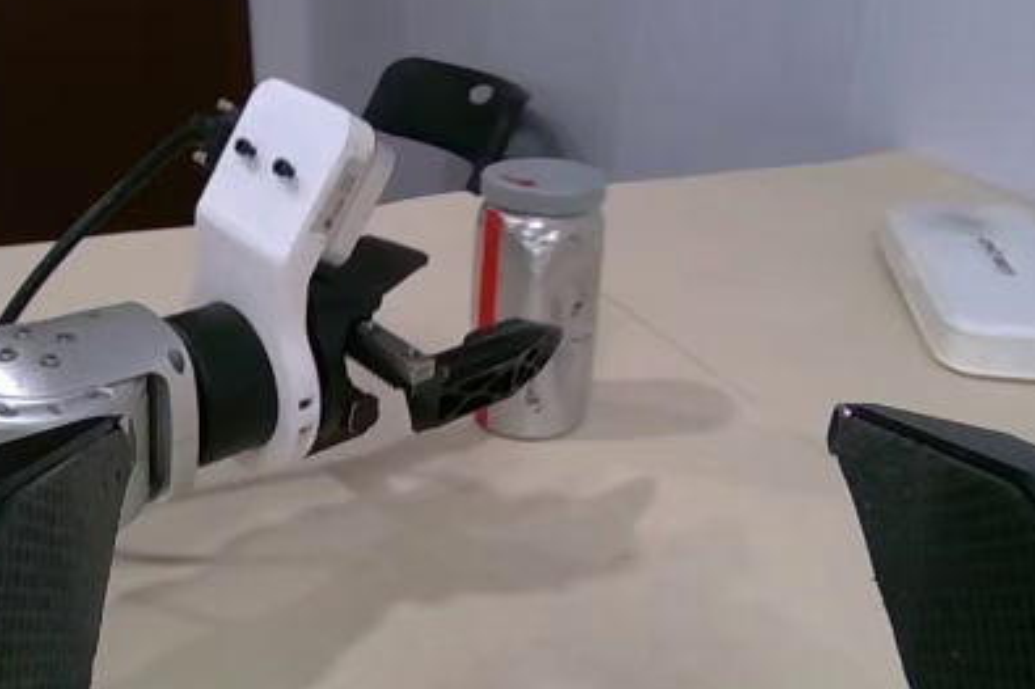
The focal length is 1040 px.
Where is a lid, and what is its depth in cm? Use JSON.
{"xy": [543, 187], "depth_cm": 40.2}
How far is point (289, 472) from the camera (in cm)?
40.6
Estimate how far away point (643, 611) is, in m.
0.333
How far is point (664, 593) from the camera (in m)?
0.342
